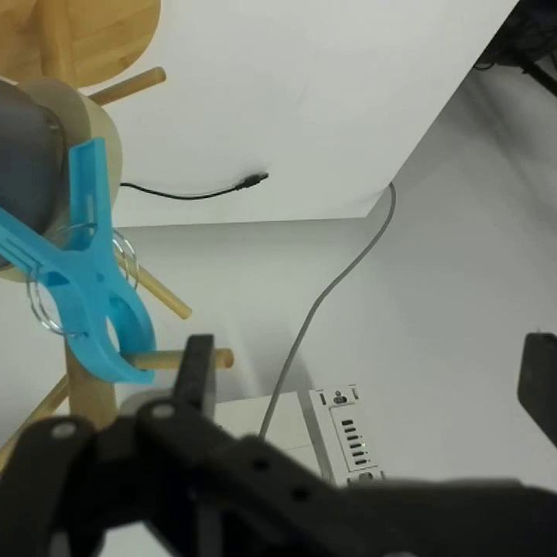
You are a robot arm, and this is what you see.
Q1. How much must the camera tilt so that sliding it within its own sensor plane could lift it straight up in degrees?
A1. 25°

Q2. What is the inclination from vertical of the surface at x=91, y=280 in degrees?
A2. 25°

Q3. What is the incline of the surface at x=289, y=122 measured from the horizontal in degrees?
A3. 0°

